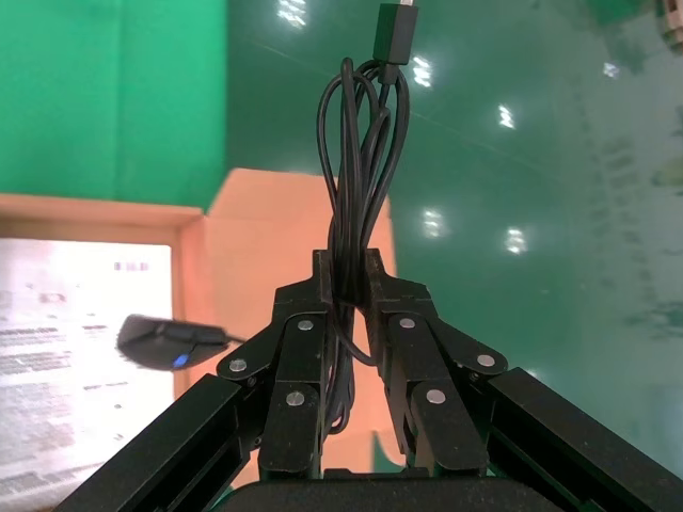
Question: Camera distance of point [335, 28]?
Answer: Depth: 67.2 cm.

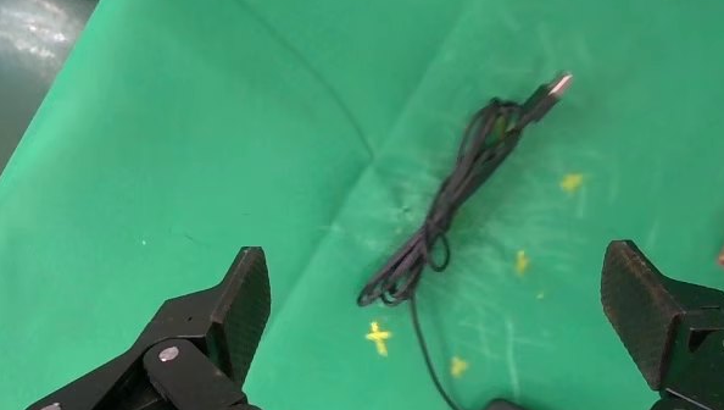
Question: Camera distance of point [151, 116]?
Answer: Depth: 28.2 cm.

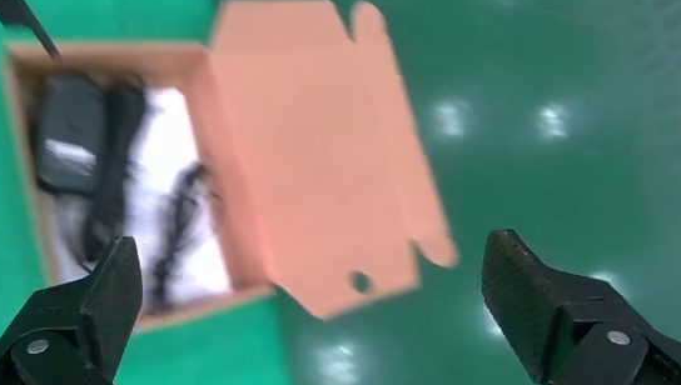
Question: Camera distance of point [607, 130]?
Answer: Depth: 94.3 cm.

